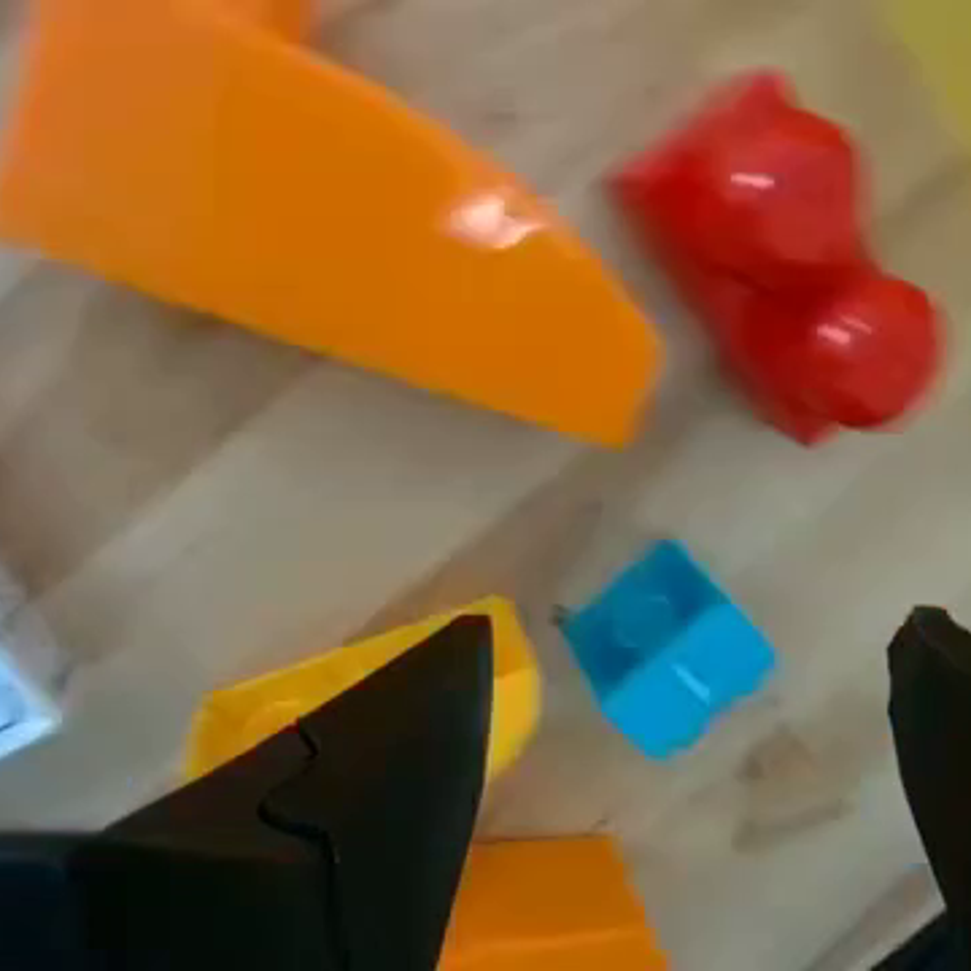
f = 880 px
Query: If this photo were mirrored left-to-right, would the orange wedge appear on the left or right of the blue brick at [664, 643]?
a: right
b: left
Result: a
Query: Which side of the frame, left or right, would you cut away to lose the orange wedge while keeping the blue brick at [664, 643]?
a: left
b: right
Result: a
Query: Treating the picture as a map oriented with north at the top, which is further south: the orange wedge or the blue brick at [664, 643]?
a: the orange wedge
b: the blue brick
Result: b
